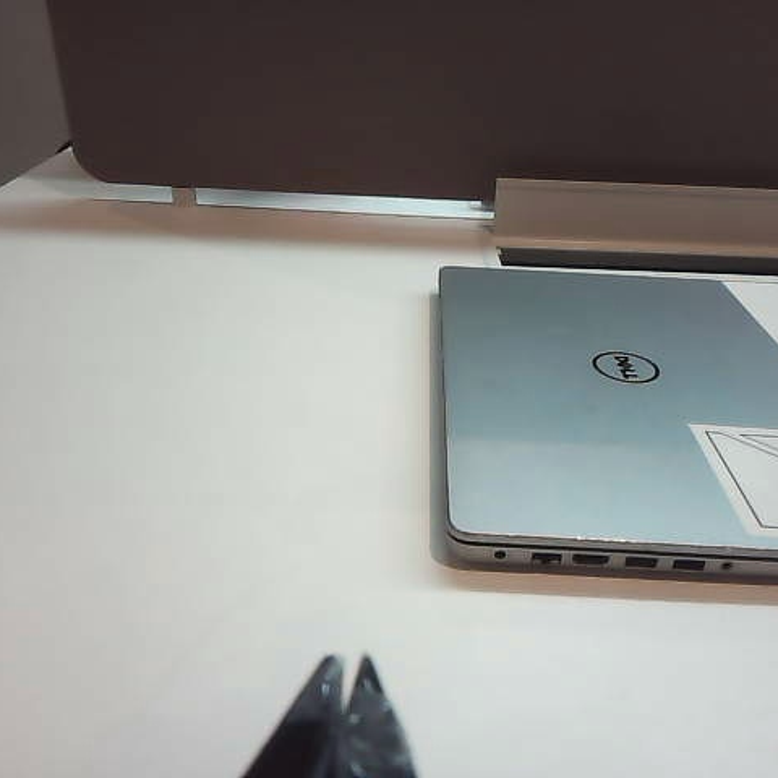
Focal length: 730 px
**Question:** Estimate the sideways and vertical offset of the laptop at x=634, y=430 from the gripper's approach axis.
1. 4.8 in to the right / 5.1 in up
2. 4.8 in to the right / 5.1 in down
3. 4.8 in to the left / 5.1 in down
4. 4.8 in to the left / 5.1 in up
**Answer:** 2

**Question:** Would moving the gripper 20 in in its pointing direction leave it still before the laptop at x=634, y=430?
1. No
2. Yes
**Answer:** 1

